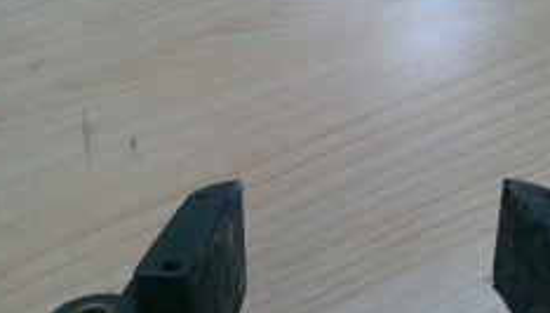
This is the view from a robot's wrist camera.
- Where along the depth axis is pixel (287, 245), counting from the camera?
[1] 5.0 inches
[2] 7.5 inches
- [2] 7.5 inches
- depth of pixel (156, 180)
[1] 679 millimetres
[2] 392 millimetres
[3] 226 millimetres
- [3] 226 millimetres
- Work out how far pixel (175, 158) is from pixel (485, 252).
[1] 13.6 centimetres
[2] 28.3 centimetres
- [1] 13.6 centimetres
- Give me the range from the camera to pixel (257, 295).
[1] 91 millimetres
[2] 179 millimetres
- [2] 179 millimetres
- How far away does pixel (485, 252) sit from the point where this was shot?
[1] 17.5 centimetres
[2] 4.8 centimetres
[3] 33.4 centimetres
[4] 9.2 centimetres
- [1] 17.5 centimetres
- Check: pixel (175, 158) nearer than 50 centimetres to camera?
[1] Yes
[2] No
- [1] Yes
